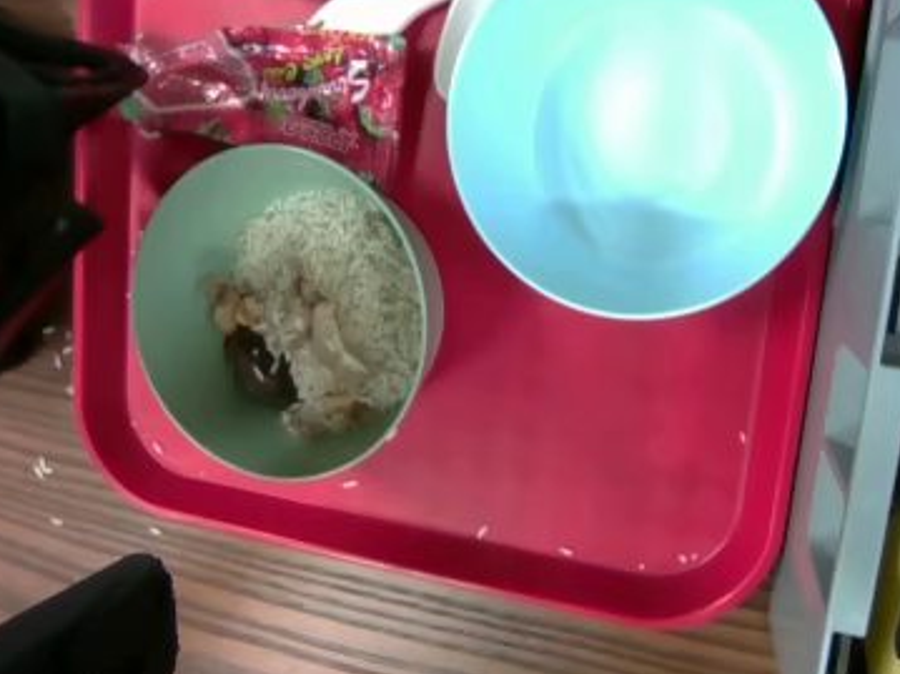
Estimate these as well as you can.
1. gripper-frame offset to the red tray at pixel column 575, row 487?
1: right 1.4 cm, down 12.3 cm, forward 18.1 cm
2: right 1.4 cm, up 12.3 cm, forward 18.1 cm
1
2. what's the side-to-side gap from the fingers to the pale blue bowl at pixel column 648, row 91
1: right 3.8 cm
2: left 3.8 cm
1
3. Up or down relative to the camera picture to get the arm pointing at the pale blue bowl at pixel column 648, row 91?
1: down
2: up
2
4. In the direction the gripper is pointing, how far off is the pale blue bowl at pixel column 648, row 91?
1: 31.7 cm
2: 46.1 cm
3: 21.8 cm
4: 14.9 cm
3
